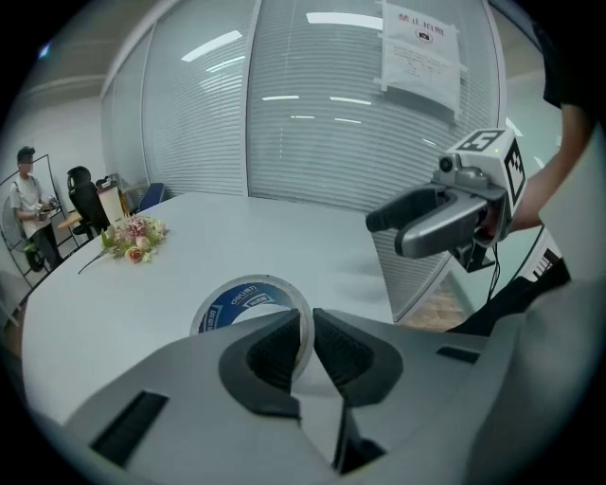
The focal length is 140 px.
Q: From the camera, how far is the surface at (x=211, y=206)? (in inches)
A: I'd estimate 20.7 inches.
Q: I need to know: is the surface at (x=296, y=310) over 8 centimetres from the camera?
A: Yes
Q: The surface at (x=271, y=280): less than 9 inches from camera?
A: Yes
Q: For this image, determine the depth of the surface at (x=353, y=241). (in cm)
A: Its depth is about 37.3 centimetres.
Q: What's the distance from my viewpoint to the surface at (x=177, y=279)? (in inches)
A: It's about 8.3 inches away.
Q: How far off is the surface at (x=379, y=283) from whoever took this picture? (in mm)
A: It's about 249 millimetres away.
